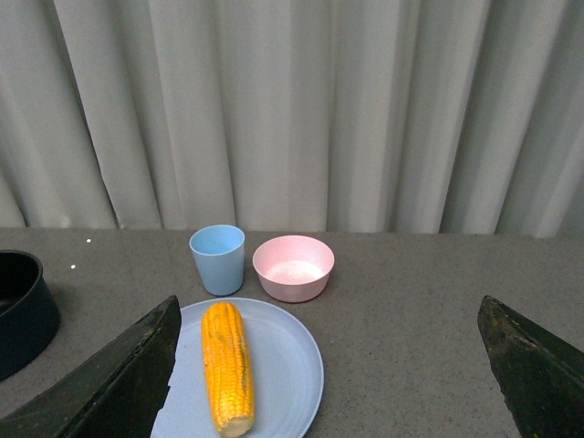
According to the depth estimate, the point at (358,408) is 379 mm from the camera.
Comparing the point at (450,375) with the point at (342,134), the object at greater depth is the point at (342,134).
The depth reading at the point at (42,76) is 547 mm.
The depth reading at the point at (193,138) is 585 mm.
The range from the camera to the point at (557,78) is 551 mm.
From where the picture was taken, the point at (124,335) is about 79 mm away.
